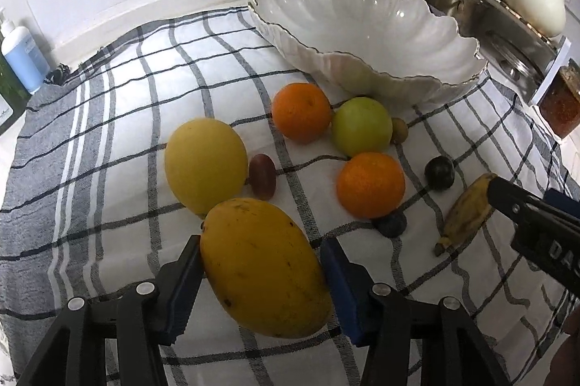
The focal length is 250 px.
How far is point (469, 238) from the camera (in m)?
0.150
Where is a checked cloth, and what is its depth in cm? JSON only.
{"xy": [124, 145], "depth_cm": 21.2}
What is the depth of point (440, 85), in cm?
14.6
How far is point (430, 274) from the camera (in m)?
0.141
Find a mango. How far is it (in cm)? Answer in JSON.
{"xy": [264, 267], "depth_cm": 9.2}
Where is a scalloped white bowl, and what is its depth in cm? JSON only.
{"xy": [367, 22], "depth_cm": 29.5}
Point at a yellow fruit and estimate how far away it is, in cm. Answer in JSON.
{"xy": [206, 165], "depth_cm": 14.3}
